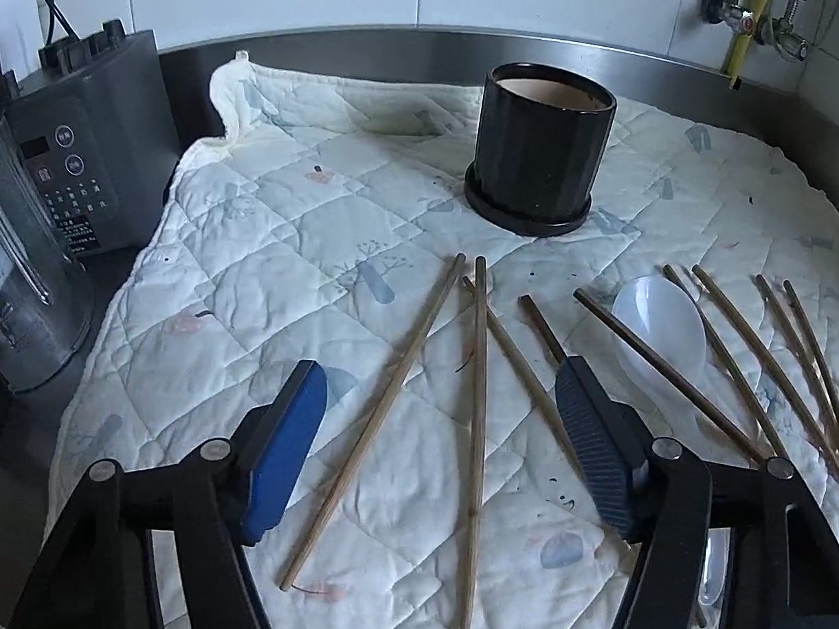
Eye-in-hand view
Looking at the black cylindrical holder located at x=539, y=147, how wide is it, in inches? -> 3.9 inches
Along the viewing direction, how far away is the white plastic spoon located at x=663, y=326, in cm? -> 26.1 centimetres
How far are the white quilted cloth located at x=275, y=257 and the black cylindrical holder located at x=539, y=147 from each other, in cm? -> 20.8 centimetres
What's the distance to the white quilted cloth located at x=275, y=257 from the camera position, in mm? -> 295 millimetres
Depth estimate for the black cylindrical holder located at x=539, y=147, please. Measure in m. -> 0.291 metres
